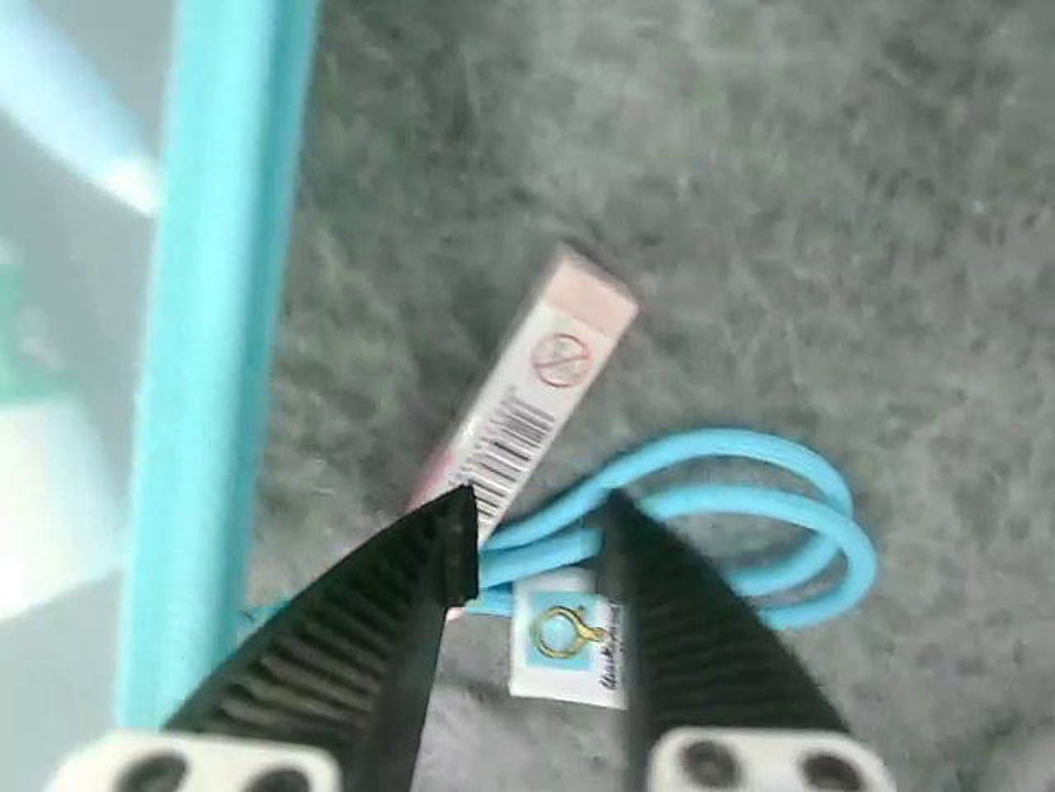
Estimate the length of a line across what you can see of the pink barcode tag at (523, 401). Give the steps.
True size ≈ 1.9 cm
Endpoints: (485, 378), (562, 425)
Apparent size = √((562 - 485)² + (425 - 378)²) = 90 px
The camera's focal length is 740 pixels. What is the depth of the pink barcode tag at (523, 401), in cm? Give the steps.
Distance = focal length × true size / apparent size = 740 × 1.9 / 90 = 15.6 cm
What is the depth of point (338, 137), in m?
0.136
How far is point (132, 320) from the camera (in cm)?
14.8
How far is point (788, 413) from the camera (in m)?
0.153
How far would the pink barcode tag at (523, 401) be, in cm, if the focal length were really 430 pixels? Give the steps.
Distance = focal length × true size / apparent size = 430 × 1.9 / 90 = 9.1 cm
